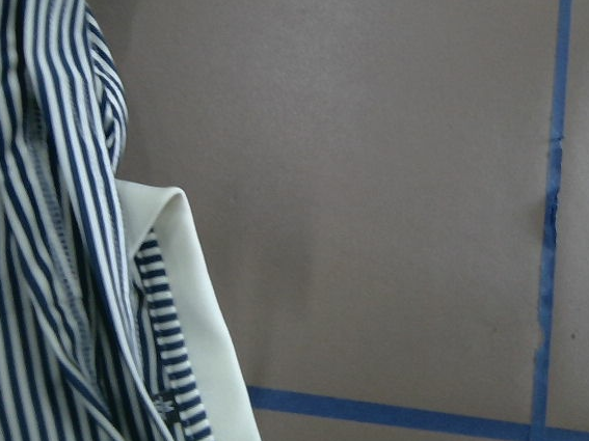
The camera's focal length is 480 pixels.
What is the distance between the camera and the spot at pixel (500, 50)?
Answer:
0.303 metres.
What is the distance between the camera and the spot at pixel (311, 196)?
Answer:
0.251 metres.
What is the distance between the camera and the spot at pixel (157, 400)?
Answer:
0.200 metres.
